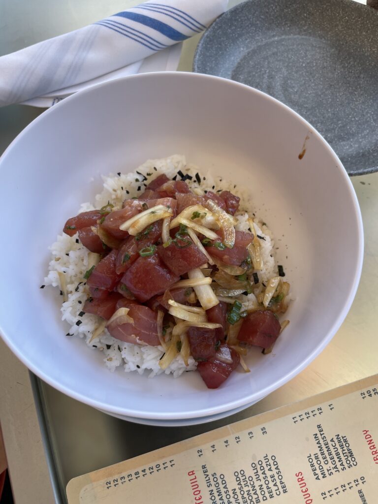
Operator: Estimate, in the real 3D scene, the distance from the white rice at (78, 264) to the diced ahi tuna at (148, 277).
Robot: Approximately 5.7 cm.
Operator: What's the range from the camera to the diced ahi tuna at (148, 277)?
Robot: Approximately 27.5 cm.
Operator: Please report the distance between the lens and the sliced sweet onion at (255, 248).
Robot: Approximately 31.3 cm.
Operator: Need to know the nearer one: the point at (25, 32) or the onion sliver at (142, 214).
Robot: The onion sliver at (142, 214).
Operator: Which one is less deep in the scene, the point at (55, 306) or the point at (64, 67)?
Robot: The point at (55, 306).
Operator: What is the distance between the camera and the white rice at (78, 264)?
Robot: Approximately 31.1 cm.
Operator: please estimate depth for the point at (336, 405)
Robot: Approximately 30.0 cm.
